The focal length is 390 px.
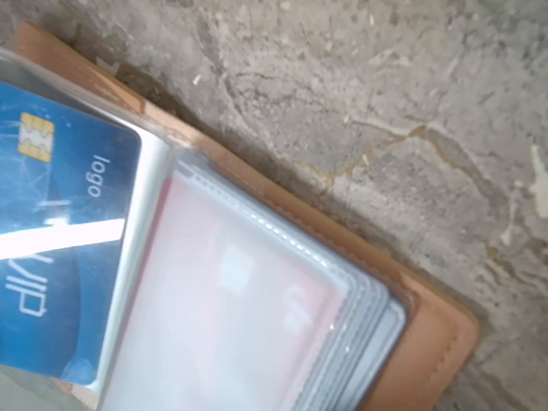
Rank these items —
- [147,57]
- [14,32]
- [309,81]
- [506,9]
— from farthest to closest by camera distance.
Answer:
[14,32] → [147,57] → [309,81] → [506,9]

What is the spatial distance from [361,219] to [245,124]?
0.129ft

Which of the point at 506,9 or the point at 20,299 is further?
the point at 20,299

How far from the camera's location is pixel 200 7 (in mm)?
111

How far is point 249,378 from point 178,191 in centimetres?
4.7

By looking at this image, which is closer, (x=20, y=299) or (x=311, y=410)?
(x=311, y=410)

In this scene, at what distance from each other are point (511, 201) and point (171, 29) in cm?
9.8

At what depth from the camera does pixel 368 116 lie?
0.087 meters

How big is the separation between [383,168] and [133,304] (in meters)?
0.077

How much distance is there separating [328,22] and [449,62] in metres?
0.029

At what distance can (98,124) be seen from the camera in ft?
0.369

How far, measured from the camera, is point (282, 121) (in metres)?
0.100

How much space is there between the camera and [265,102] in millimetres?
102

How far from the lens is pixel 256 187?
10.4cm

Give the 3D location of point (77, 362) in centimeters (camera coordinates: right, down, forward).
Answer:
(-6.0, 4.6, 13.0)

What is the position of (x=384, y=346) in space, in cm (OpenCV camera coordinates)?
(2.5, 3.0, 8.2)

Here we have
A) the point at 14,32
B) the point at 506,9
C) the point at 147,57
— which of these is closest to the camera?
the point at 506,9

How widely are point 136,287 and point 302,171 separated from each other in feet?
0.182

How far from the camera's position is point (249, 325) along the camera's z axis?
94 mm

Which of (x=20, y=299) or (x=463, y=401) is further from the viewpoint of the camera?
(x=20, y=299)

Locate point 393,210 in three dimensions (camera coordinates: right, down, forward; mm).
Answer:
(28, 1, 86)

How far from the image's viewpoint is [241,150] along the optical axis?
108mm

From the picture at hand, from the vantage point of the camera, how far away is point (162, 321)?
0.109 metres
